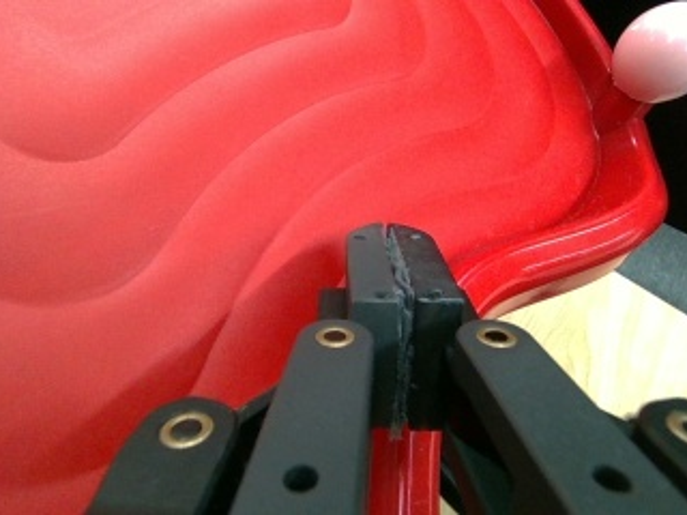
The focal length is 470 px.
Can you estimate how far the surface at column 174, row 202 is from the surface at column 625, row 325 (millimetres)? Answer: 553 mm.
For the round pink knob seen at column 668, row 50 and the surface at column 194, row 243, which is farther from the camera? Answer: The round pink knob seen at column 668, row 50.
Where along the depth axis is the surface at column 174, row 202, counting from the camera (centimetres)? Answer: 10.2 cm.
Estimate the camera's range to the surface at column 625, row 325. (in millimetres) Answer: 520 mm.
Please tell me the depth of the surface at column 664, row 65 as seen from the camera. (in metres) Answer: 0.151 m.
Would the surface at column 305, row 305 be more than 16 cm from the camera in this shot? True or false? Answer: False.
